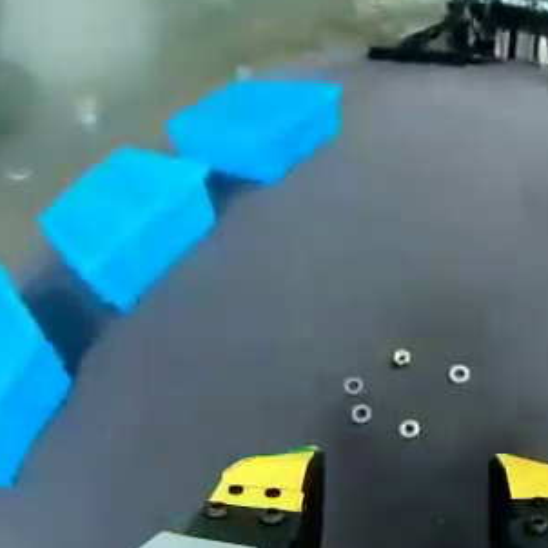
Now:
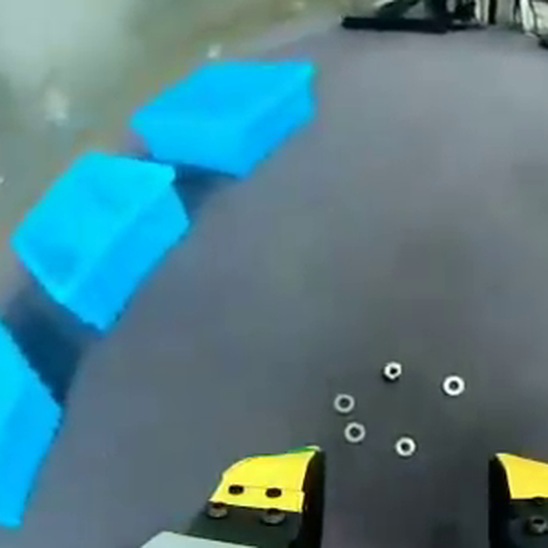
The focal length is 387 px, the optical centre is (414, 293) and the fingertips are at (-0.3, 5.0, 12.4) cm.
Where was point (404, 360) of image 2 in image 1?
[413, 349]
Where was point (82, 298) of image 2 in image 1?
[105, 276]
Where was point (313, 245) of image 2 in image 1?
[333, 247]
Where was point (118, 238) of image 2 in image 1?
[147, 223]
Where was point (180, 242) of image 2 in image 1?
[205, 237]
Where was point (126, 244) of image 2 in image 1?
[154, 230]
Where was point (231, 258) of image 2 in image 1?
[254, 254]
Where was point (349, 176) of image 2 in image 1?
[371, 189]
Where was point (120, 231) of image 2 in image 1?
[149, 217]
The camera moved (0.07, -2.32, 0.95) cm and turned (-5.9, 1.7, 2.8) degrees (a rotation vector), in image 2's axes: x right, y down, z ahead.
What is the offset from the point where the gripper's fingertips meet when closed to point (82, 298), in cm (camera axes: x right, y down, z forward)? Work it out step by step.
Match in image 1: (105, 276)
Lens distortion: large, but it mostly cancels out here
Corrected for the turn = (105, 276) rotated by (5.9, -1.7, -2.8) degrees = (82, 251)
Shift in y = 251 - 298 = -47 px
Pixels from centre = 251 - 293 = -42 px
Depth = (focal length · move down - pixels from centre · move ahead) / shift = (387 · (-2.32) - (-42) · 0.95) / (-47) = (-897.84 - (-39.9)) / (-47) = -857.94 / (-47) = 18.3 cm
Right of the camera ≈ -21.8 cm
Down from the camera ≈ 0.4 cm
From the fingertips = (right, down, depth) - fingertips = (-21.8, 0.4, 18.3) - (-0.3, 5.0, 12.4) = (-21.5, -4.6, 5.9) cm
If I closed now, would that point be between the fingertips? no
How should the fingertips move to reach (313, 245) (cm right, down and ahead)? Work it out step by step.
Match in image 1: (333, 247)
Lens distortion: small
Corrected for the turn = (333, 247) rotated by (5.9, -1.7, -2.8) degrees = (316, 210)
Shift in y = 210 - 245 = -35 px
Pixels from centre = 210 - 293 = -83 px
Depth = (focal length · move down - pixels from centre · move ahead) / shift = (387 · (-2.32) - (-83) · 0.95) / (-35) = (-897.84 - (-78.85)) / (-35) = -818.99 / (-35) = 23.4 cm
Right of the camera ≈ -6.3 cm
Down from the camera ≈ -2.9 cm
From the fingertips = (right, down, depth) - fingertips = (-6.3, -2.9, 23.4) - (-0.3, 5.0, 12.4) = (-6.0, -7.9, 11.0) cm
If I closed now, would that point be between the fingertips? no
